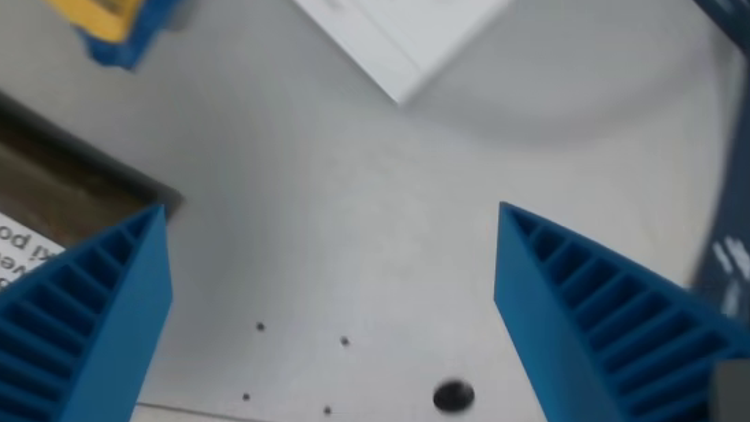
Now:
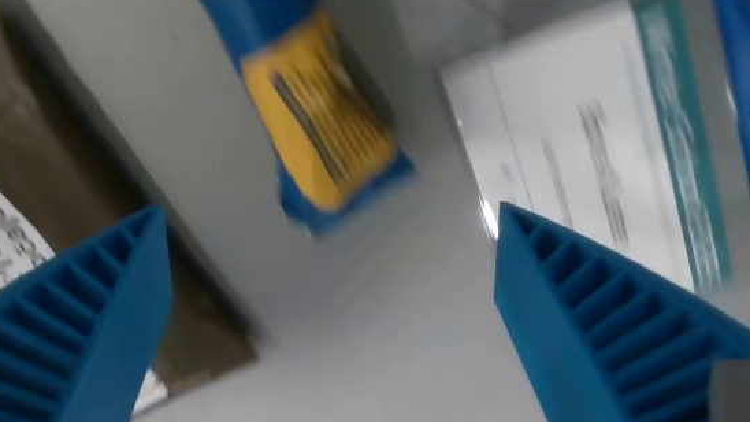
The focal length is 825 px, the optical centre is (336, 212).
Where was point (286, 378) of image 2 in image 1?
[209, 226]
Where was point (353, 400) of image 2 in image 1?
[276, 223]
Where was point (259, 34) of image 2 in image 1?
out of view
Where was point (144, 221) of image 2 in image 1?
on the gripper
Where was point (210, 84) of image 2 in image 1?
out of view
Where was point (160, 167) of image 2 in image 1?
[5, 80]
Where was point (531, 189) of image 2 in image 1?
out of view
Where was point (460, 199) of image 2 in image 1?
out of view
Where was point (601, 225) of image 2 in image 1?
out of view
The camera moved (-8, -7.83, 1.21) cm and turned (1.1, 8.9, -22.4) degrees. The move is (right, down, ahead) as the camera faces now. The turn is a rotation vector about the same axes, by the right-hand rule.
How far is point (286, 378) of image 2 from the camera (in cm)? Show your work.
Match in image 1: (209, 226)
Lens distortion: small
With the camera's turn undone = (209, 226) rotated by (-1.1, -8.9, 22.4) degrees = (78, 166)
Parallax in y = 166 − 378 = -212 px
Pixels from centre = 166 − 212 = -46 px
Depth = (focal length × move down − pixels from centre × move ahead) / parallax = (825 × (-7.83) − (-46) × 1.21) / (-212) = (-6459.75 − (-55.66)) / (-212) = -6404.09 / (-212) = 30.2 cm
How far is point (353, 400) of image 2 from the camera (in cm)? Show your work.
Match in image 1: (276, 223)
Lens distortion: small
With the camera's turn undone = (276, 223) rotated by (-1.1, -8.9, 22.4) degrees = (145, 189)
Parallax in y = 189 − 400 = -211 px
Pixels from centre = 189 − 212 = -23 px
Depth = (focal length × move down − pixels from centre × move ahead) / parallax = (825 × (-7.83) − (-23) × 1.21) / (-211) = (-6459.75 − (-27.83)) / (-211) = -6431.92 / (-211) = 30.5 cm
